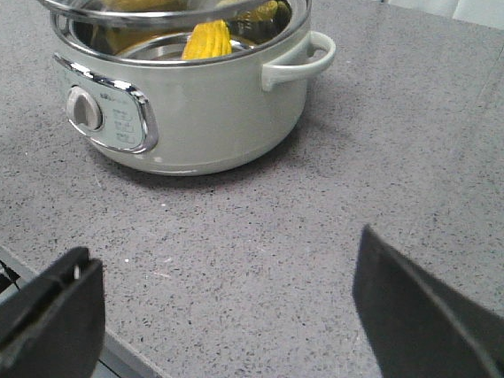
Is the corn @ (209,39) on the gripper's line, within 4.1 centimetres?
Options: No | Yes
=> Yes
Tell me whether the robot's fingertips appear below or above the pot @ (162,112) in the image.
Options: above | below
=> below
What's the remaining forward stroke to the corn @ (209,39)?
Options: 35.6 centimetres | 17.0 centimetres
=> 35.6 centimetres
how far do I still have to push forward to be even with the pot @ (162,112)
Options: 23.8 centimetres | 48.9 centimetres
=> 23.8 centimetres
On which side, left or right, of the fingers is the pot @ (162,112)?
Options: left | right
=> left
